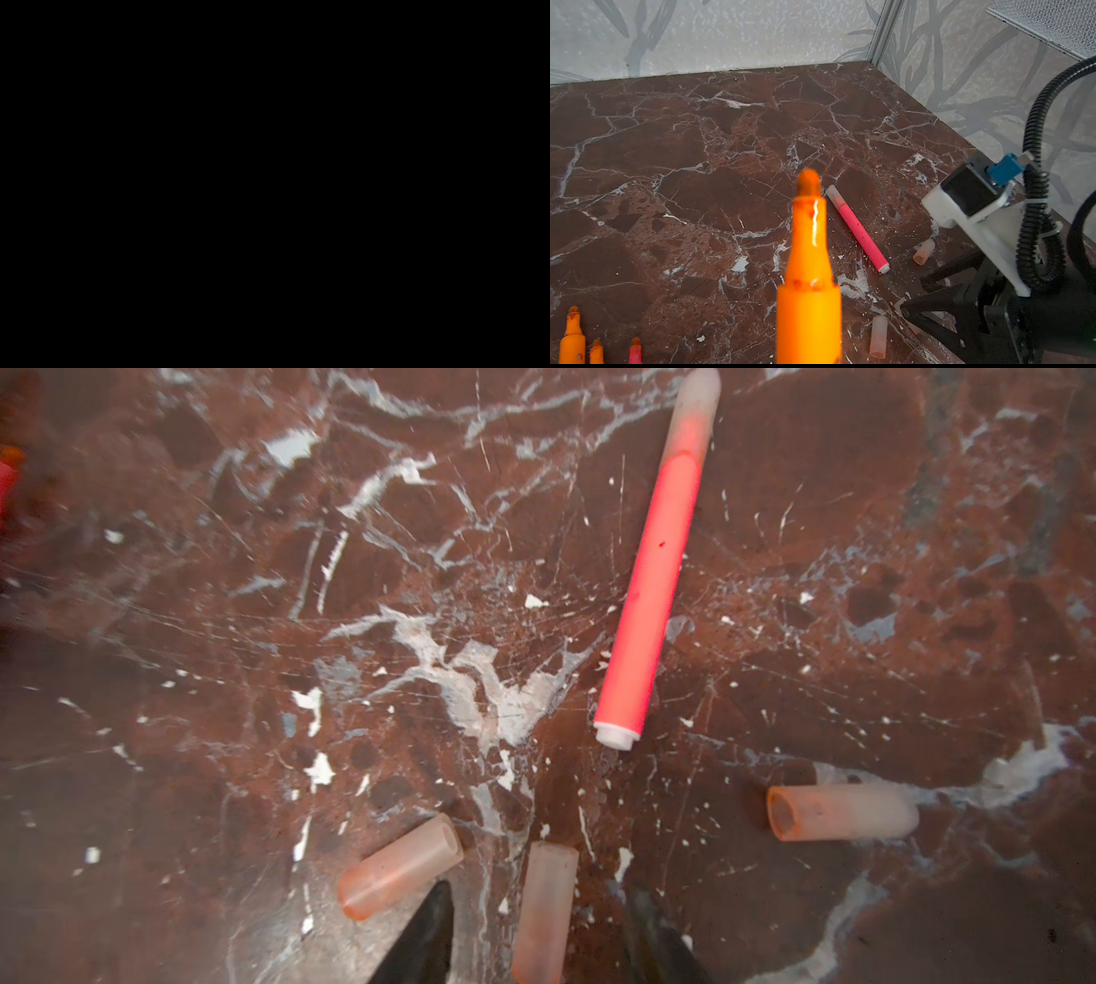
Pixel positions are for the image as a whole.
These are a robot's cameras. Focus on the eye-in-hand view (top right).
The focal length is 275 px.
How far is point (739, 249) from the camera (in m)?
0.307
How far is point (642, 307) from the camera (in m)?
0.247
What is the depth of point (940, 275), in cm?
27.6
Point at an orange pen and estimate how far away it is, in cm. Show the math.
Location: (808, 318)
Opposite edges: (776, 318), (841, 318)
Apparent size = 841 - 776 = 65 px
True size ~ 1.5 cm
Depth = focal length * true size / apparent size = 275 * 1.5 / 65 = 6.3 cm
